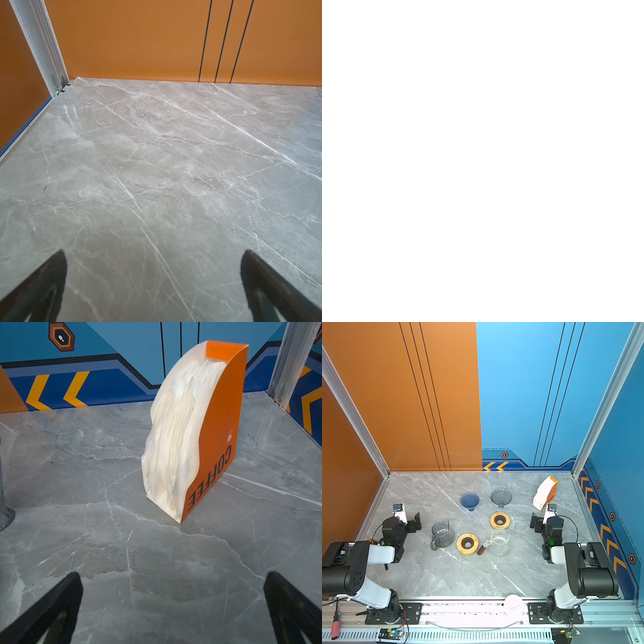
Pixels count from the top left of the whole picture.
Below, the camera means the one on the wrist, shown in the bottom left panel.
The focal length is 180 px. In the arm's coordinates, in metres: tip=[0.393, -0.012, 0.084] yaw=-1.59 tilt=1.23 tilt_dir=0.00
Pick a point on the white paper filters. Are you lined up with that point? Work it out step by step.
White paper filters: pixel (175, 433)
Spot straight below the gripper: (178, 610)
Gap right in the picture ≈ 0.002 m
Gap up in the picture ≈ 0.115 m
Picture right, in the arm's axes = (cos(yaw), sin(yaw)) = (cos(-1.59), sin(-1.59)) = (-0.019, -1.000)
Picture up, in the arm's axes = (-sin(yaw), cos(yaw)) = (1.000, -0.019)
Move = gap right · picture right + gap up · picture up = 0.002 · (-0.019, -1.000) + 0.115 · (1.000, -0.019) = (0.115, -0.004) m
New position = tip + move = (0.393, -0.012) + (0.115, -0.004) = (0.508, -0.016) m
Distance to move = √(0.115² + (-0.004)²) = 0.115 m
Lined up (within 0.02 m)? 0.115 ≥ 0.02, so no
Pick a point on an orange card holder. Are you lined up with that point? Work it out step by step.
Orange card holder: pixel (221, 419)
Spot straight below the gripper: (178, 610)
Gap right in the picture ≈ 0.047 m
Gap up in the picture ≈ 0.137 m
Picture right, in the arm's axes = (cos(yaw), sin(yaw)) = (cos(-1.59), sin(-1.59)) = (-0.019, -1.000)
Picture up, in the arm's axes = (-sin(yaw), cos(yaw)) = (1.000, -0.019)
Move = gap right · picture right + gap up · picture up = 0.047 · (-0.019, -1.000) + 0.137 · (1.000, -0.019) = (0.136, -0.050) m
New position = tip + move = (0.393, -0.012) + (0.136, -0.050) = (0.529, -0.062) m
Distance to move = √(0.136² + (-0.050)²) = 0.145 m
Lined up (within 0.02 m)? 0.145 ≥ 0.02, so no
